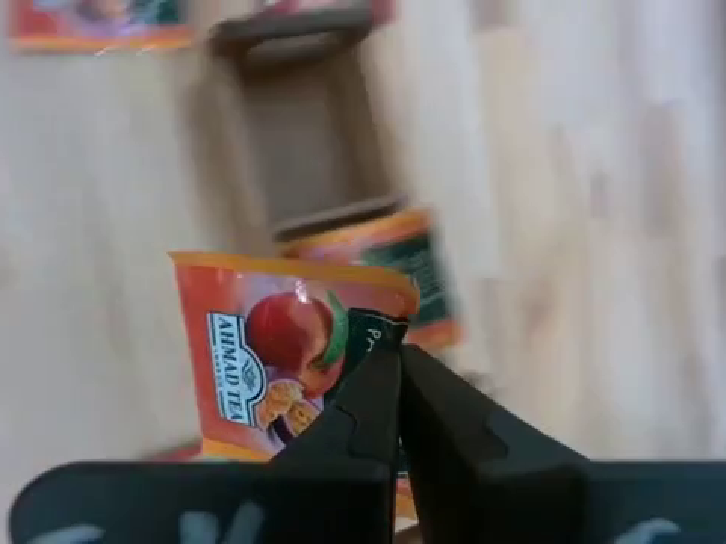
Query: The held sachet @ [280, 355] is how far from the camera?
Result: 0.124 m
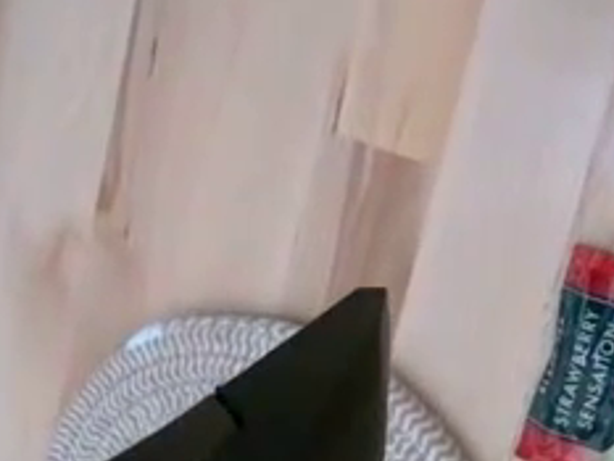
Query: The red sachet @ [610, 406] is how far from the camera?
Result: 0.229 m
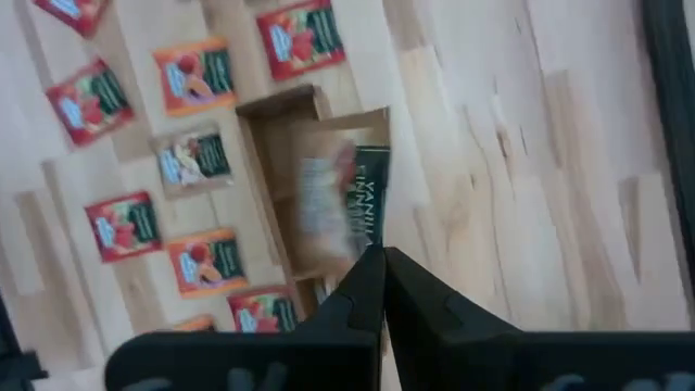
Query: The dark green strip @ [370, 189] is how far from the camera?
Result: 0.121 m
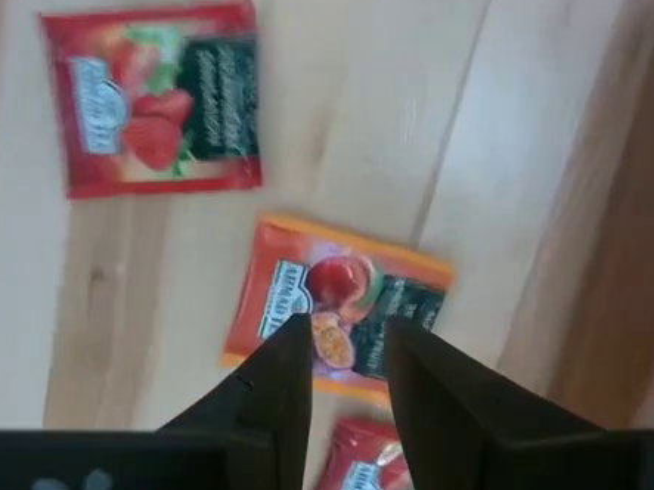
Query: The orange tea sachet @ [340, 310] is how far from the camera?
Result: 0.185 m
